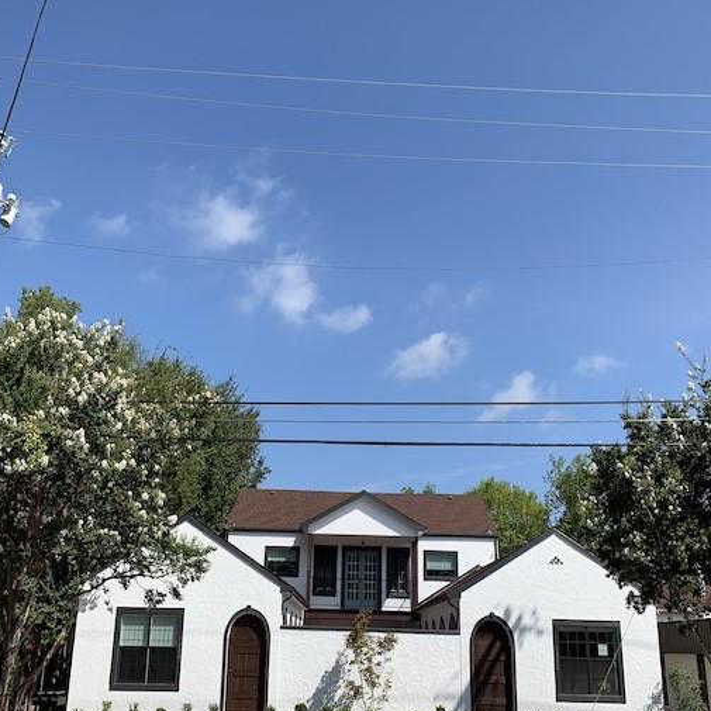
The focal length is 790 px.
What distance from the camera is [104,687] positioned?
2044 centimetres

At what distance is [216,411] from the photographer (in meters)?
36.6

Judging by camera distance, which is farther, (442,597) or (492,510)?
(492,510)

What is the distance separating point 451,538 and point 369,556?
3.62m

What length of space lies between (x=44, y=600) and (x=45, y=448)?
11.5 feet

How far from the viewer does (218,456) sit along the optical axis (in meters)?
40.3

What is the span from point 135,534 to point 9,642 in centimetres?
279

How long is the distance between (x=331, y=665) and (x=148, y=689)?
4.80m

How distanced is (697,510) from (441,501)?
21.7 meters

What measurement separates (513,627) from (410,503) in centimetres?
1427

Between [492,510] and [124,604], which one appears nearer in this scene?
[124,604]

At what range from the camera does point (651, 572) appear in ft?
49.1

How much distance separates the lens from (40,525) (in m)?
14.1

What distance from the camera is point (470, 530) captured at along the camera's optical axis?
32.7 metres

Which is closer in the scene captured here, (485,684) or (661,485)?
(661,485)

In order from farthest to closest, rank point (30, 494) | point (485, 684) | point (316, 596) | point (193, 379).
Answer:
point (193, 379)
point (316, 596)
point (485, 684)
point (30, 494)

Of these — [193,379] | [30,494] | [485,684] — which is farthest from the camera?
[193,379]

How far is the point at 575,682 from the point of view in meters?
21.1

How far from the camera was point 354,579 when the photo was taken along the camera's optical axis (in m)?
30.7

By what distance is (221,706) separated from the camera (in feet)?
67.1

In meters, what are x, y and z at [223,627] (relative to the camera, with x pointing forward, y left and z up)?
(21.17, 3.57, -7.34)

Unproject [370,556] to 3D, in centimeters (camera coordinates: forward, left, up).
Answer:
(3101, -61, -797)

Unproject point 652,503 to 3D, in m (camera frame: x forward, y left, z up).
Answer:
(14.48, -5.51, -2.74)
